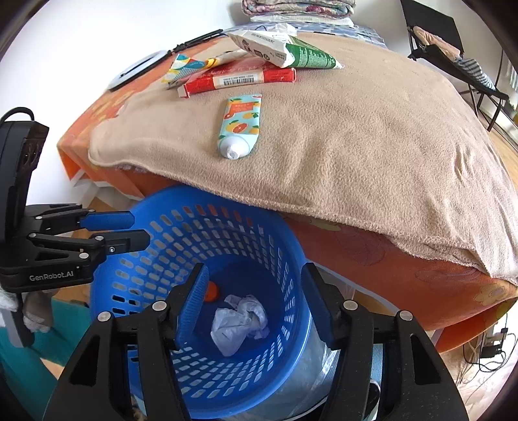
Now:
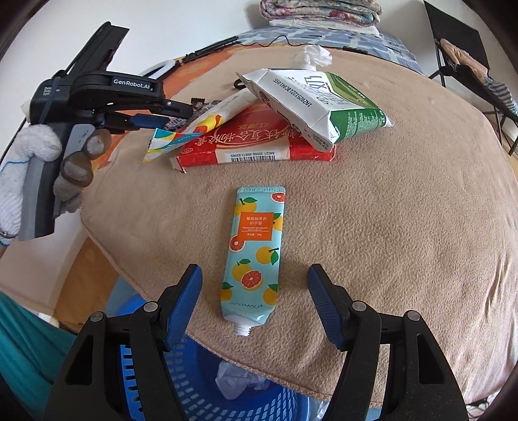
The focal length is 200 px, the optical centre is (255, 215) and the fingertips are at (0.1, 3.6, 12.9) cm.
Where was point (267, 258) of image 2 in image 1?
[250, 116]
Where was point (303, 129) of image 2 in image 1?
[269, 53]
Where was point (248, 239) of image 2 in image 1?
[237, 112]
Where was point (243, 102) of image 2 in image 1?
[231, 56]
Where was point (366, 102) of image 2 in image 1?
[318, 50]
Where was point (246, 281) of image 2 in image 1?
[236, 130]
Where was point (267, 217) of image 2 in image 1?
[250, 103]
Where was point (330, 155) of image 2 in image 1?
[292, 77]
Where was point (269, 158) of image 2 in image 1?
[250, 80]
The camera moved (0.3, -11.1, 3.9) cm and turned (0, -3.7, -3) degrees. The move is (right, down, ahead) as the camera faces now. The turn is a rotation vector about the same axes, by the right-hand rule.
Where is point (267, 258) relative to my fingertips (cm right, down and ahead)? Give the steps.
In image 1: (250, 116)
Lens distortion: too large to triangulate
Depth by eye ≈ 11.9 cm
Right of the camera = (x - centre x) · depth / focal length = (267 - 255) · 11.9 / 200 = 0.7 cm
Down from the camera = (y - centre y) · depth / focal length = (258 - 215) · 11.9 / 200 = 2.6 cm
From the fingertips = (right, down, depth) - fingertips = (0.7, 2.6, 11.9) - (0.1, 3.6, 12.9) = (0.6, -1.0, -1.0) cm
Between the fingers? maybe
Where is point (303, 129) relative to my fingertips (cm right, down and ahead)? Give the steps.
In image 1: (269, 53)
Lens distortion: too large to triangulate
Depth by eye ≈ 11.7 cm
Right of the camera ≈ 3.1 cm
Down from the camera ≈ -5.5 cm
From the fingertips = (right, down, depth) - fingertips = (3.1, -5.5, 11.7) - (0.1, 3.6, 12.9) = (3.0, -9.1, -1.2) cm
Between the fingers? no
